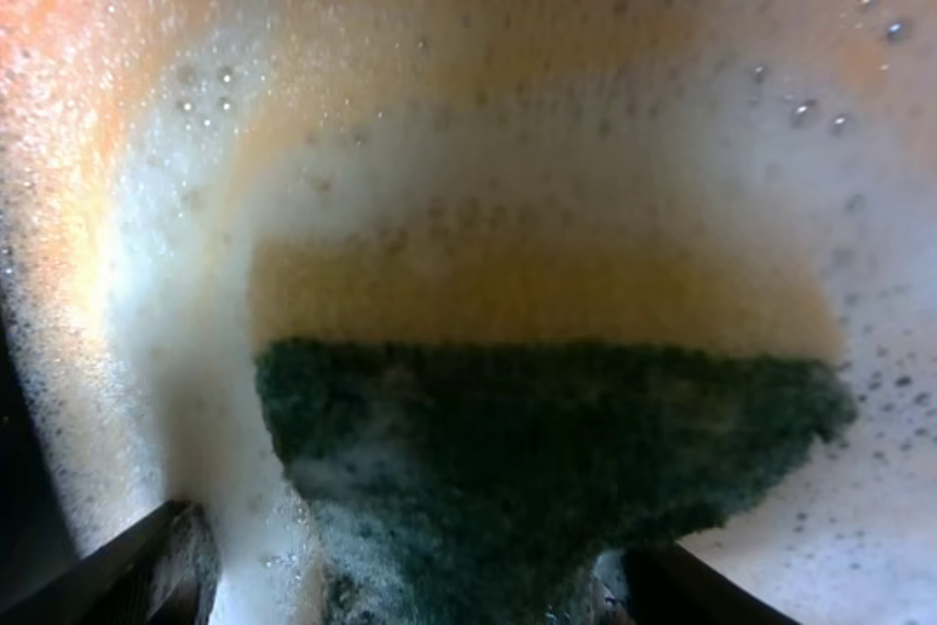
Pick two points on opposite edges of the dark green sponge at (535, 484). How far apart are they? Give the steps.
Real size ≈ 6.6 cm
Edge pixels: (290, 480), (769, 488)
Size in pixels = √((769 − 290)² + (488 − 480)²) = 479 px
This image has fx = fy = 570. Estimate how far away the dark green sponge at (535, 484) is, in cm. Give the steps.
Depth = focal length × real size / size in pixels = 570 × 6.6 / 479 = 7.9 cm
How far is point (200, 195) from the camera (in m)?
0.07
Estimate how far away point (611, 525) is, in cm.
7.7
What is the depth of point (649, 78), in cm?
5.7
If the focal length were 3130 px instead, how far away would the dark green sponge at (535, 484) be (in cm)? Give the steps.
Depth = focal length × real size / size in pixels = 3130 × 6.6 / 479 = 43.1 cm
